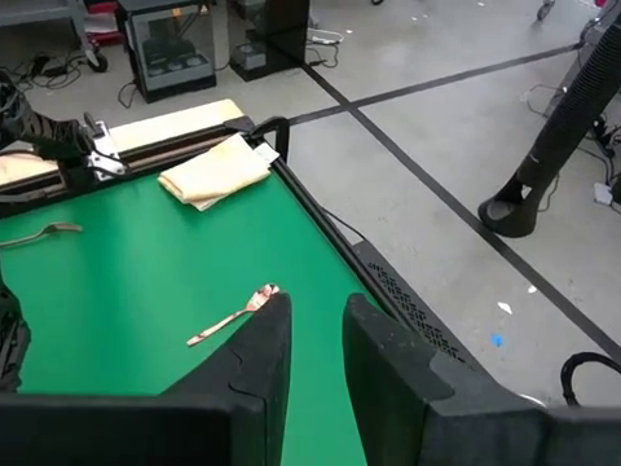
1. Which is the closer of the two, point column 503, row 38 or point column 437, row 171?
A. point column 437, row 171
B. point column 503, row 38
A
2. From this vantage point, how far off is point column 424, row 65?
A. 2.07 m
B. 7.13 m
C. 3.13 m
D. 4.72 m
C
3. Looking at this photo, is point column 184, row 124 farther from the camera than point column 422, row 361?
A. Yes
B. No
A
4. Point column 437, row 171 and point column 422, row 361: distance?
A. 1.12 m
B. 2.36 m
B
5. Please compare point column 136, row 268 and point column 576, row 233 and say which is nearer to the camera.
A. point column 136, row 268
B. point column 576, row 233
A
